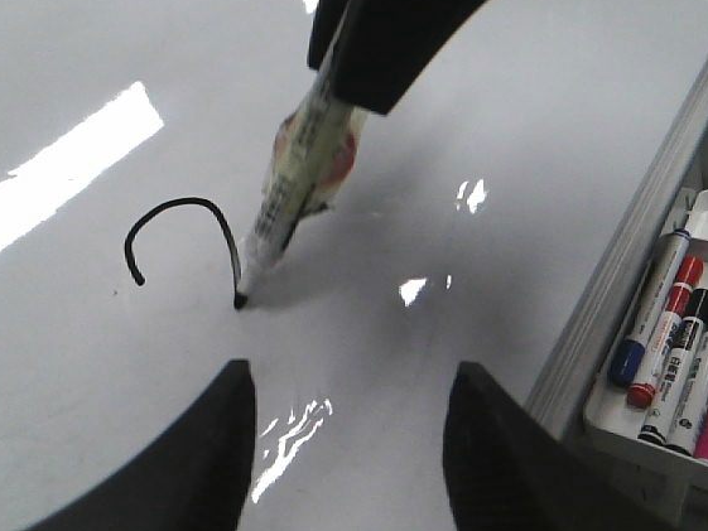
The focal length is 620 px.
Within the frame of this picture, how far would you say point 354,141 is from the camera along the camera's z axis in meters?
0.203

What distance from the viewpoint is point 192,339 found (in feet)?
0.716

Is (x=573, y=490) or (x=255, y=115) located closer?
(x=573, y=490)

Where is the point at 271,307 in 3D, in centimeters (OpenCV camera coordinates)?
(-3.1, 1.5, 23.3)

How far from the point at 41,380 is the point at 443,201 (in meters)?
0.174

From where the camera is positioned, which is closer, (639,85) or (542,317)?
(542,317)

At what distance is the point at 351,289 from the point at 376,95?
0.288 feet

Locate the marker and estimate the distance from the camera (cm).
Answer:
(279, 197), 20.9 cm

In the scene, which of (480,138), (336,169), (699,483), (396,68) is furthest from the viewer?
(699,483)

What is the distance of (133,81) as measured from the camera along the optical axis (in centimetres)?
25.5

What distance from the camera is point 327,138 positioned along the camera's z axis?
0.641 ft

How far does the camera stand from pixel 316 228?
10.01 inches

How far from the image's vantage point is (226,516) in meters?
0.095

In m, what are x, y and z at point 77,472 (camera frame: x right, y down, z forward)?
(-0.082, 0.061, 0.190)

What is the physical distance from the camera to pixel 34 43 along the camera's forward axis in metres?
0.249

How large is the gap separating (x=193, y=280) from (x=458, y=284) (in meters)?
0.109

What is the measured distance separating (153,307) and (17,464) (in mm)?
61

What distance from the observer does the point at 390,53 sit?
6.91 inches
